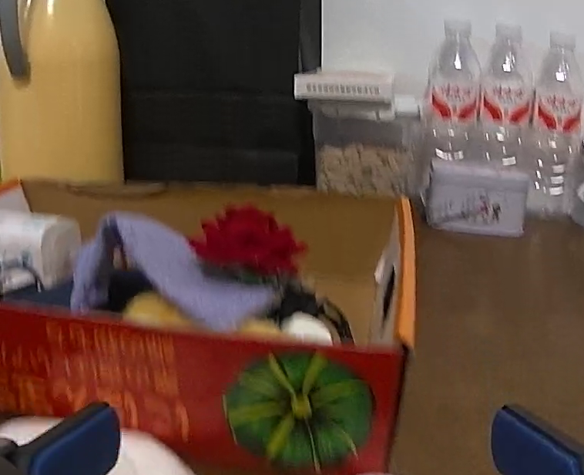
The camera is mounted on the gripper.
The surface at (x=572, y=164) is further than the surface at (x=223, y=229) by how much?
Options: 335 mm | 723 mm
335 mm
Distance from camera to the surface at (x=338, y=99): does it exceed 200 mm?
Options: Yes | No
Yes
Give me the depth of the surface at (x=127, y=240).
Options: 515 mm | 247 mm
247 mm
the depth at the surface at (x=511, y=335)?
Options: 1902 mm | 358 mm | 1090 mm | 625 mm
358 mm
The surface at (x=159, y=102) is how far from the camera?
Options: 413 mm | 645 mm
645 mm
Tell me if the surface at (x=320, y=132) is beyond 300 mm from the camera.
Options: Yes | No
Yes
